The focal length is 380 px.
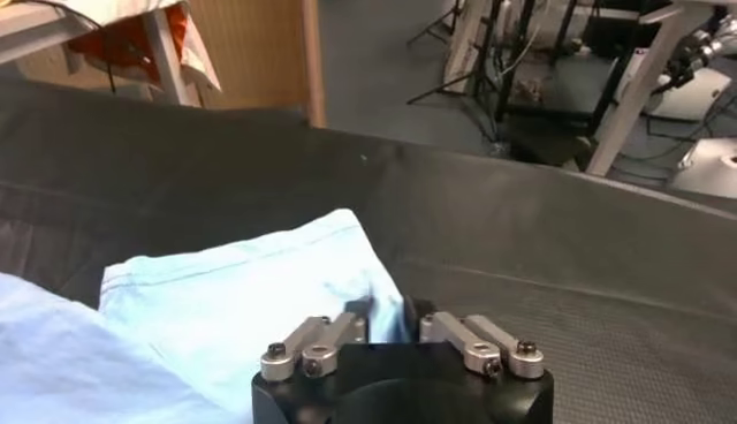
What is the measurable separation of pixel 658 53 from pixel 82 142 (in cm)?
153.1

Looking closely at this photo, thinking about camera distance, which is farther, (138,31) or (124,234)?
(138,31)

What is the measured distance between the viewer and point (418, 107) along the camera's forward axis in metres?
2.155

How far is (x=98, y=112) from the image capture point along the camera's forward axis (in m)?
0.396

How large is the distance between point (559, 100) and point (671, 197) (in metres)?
2.256

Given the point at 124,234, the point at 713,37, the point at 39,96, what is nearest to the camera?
the point at 124,234

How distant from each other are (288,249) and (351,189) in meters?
0.084

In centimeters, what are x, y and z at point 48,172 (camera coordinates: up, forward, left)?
(3.4, 31.3, 27.1)

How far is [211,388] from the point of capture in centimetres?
22.3

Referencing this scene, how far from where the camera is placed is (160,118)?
39.1cm

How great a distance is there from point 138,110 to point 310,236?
0.282 metres

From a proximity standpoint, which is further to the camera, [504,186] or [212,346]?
[504,186]

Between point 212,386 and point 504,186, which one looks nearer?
point 212,386

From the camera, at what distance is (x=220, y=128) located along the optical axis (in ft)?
1.244

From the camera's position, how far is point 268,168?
331 millimetres

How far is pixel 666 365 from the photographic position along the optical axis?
207mm

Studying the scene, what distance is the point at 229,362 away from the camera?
0.759 ft

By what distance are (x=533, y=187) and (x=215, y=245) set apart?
26.1cm

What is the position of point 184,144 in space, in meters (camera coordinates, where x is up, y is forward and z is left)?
(0.065, 0.354, 0.177)

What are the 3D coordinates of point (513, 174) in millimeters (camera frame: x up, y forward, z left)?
(35, 339, -127)

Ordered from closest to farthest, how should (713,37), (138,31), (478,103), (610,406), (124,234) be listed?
(610,406) < (124,234) < (138,31) < (713,37) < (478,103)

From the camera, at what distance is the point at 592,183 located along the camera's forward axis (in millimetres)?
334

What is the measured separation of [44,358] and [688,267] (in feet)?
1.381
